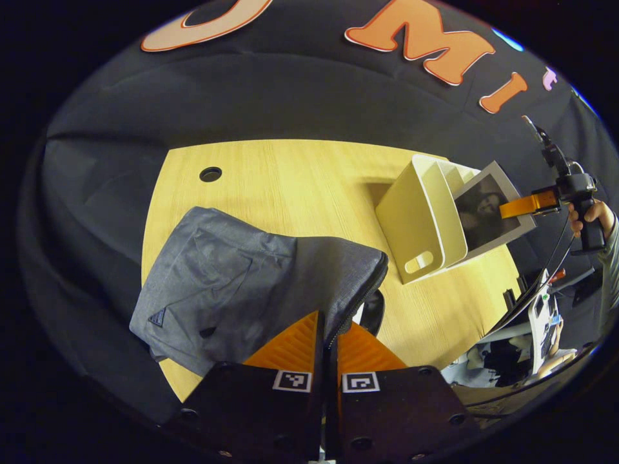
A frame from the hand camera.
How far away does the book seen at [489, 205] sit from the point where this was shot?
29.9 cm
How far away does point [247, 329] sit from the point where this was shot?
28.5 cm
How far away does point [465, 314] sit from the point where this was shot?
40.9 cm
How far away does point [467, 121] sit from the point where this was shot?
49.2 cm
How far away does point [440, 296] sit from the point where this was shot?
42.6 cm
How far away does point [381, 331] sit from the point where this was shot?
36.0 cm
